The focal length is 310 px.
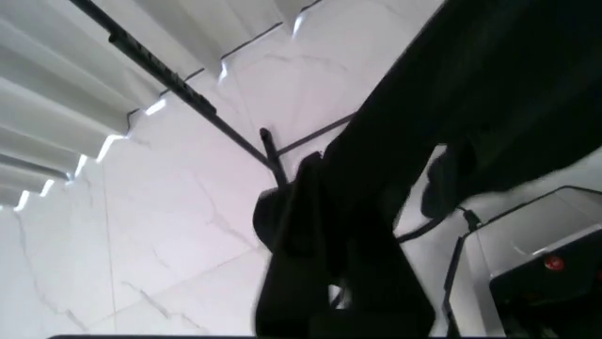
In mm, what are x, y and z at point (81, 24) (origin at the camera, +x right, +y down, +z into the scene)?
(-746, -501, 1041)

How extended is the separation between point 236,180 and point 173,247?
36.2 cm

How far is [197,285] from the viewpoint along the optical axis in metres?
1.125

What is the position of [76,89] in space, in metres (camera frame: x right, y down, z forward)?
(-0.918, -0.335, 1.256)

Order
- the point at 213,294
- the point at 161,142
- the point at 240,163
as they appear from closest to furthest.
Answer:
the point at 213,294 < the point at 240,163 < the point at 161,142

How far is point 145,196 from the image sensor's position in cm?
133.0

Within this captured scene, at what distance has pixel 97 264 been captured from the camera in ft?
4.233

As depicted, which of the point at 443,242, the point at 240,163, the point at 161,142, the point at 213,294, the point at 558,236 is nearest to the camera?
the point at 558,236

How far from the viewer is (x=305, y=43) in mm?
1327

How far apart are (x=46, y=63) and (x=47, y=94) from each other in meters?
0.115

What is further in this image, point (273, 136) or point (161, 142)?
point (161, 142)

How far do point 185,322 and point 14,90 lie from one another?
1.047 m

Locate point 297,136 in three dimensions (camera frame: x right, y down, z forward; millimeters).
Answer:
(-4, -135, 1195)

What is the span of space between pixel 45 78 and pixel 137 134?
1.326 feet

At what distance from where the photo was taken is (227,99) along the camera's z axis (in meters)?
1.365

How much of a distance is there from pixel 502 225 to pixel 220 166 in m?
0.983

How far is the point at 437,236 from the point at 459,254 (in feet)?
0.822

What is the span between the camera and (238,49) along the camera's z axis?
4.687 ft

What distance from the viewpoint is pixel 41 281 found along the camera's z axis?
4.434 feet

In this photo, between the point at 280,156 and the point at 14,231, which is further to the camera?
the point at 14,231

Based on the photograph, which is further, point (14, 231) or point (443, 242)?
point (14, 231)

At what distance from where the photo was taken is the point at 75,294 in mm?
1274

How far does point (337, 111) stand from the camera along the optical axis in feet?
3.853
